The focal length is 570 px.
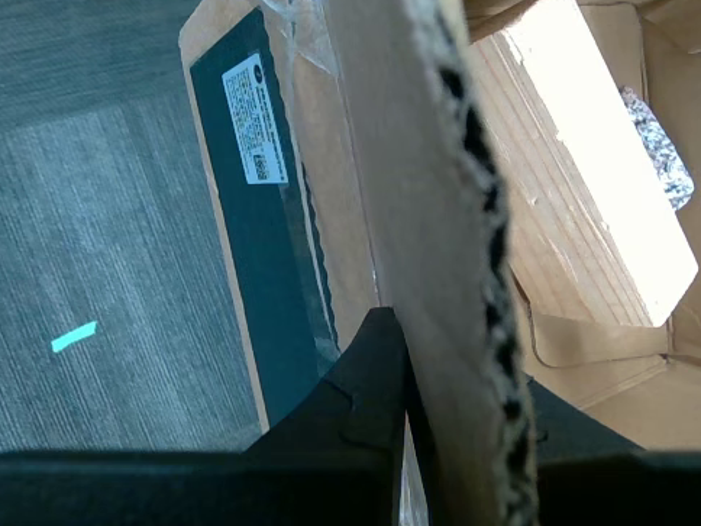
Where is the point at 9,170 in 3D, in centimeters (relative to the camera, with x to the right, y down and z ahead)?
(-17.2, -4.7, 28.2)

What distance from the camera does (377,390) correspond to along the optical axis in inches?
2.77

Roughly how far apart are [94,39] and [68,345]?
0.163 m

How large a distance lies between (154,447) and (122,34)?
0.227 metres

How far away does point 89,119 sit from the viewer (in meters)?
0.297

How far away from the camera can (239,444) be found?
13.23 inches

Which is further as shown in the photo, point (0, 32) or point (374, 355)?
point (0, 32)

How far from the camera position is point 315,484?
0.112 feet

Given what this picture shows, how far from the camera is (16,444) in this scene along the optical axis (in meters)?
0.289

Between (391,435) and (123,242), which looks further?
(123,242)

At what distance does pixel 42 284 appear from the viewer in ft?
0.954

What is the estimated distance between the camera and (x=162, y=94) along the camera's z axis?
12.24 inches

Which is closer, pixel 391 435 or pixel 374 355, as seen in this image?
pixel 391 435

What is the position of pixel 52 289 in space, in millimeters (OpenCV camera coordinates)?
(-154, 13, 293)

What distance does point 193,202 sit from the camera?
320 millimetres

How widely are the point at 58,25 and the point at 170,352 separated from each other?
0.184 m

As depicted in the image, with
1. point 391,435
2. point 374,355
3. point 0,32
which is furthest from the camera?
point 0,32

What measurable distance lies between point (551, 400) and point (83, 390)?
0.950 feet

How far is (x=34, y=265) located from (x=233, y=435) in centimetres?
14.4

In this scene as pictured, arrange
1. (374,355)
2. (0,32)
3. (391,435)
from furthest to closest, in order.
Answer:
(0,32)
(374,355)
(391,435)

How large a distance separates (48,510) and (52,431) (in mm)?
303

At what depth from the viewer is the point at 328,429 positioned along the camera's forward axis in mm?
61

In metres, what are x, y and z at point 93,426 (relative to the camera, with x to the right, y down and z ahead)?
(-0.137, 0.087, 0.304)
